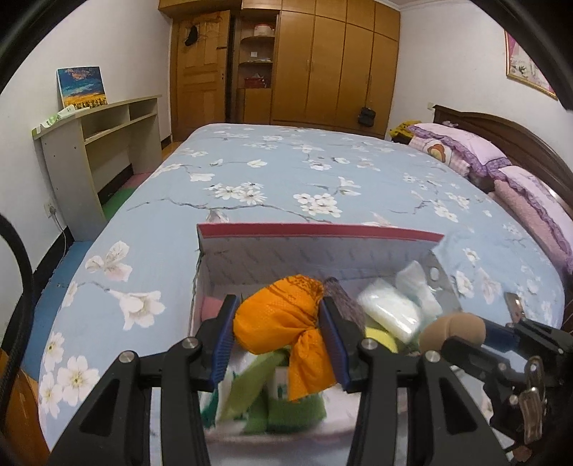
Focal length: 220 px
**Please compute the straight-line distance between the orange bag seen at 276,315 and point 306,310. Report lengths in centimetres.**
1.7 cm.

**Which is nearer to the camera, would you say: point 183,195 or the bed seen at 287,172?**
Point 183,195.

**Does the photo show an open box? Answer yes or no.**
Yes.

